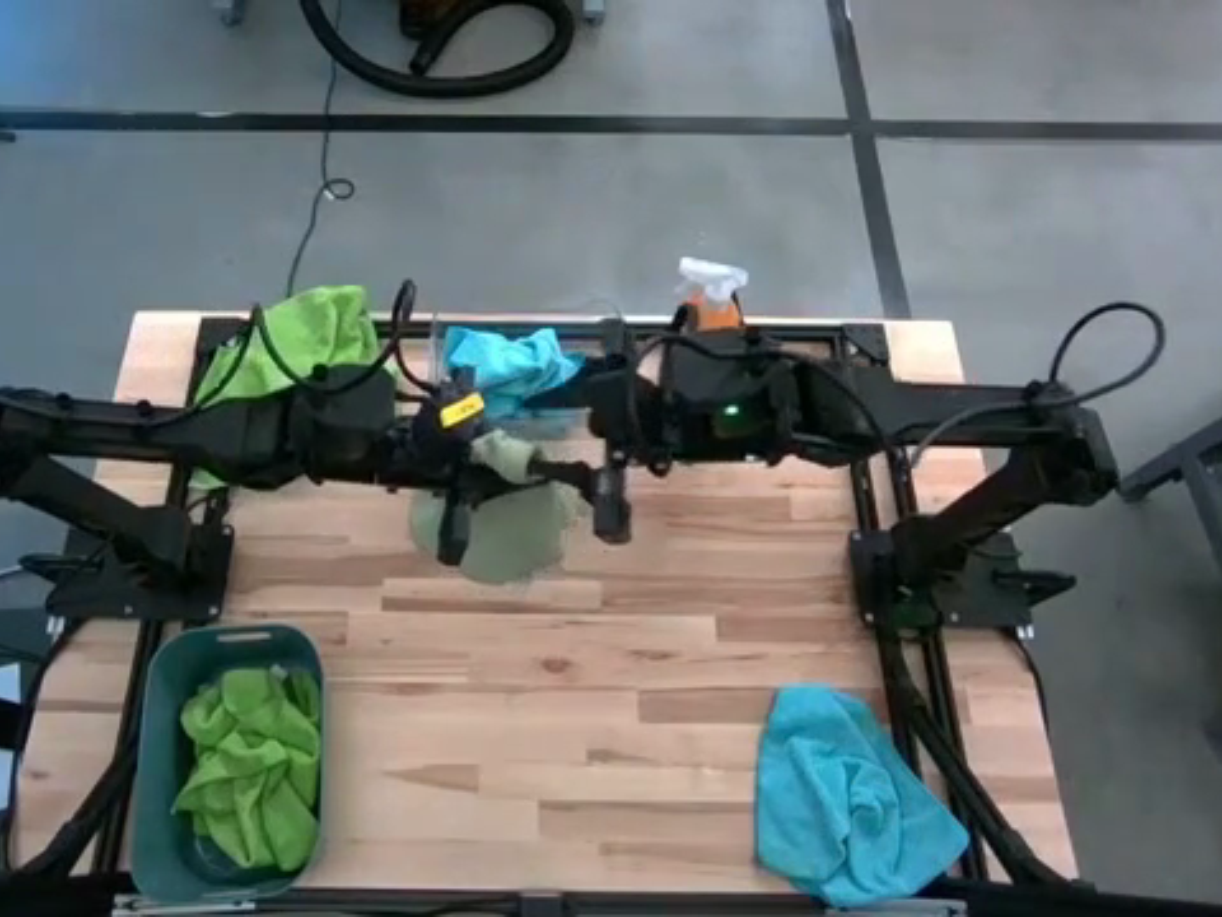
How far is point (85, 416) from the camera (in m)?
0.659
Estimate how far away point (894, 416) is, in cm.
59.6
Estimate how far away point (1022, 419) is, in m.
0.613
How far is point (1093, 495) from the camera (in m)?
0.672
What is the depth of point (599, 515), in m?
0.621
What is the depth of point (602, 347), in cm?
65.7
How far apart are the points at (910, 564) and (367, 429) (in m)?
0.628
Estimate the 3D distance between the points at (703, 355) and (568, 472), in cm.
15.5
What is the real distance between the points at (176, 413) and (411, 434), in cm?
19.4
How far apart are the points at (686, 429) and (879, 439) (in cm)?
13.9
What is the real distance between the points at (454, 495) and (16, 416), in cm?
35.6
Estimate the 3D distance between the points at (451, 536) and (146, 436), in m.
0.263
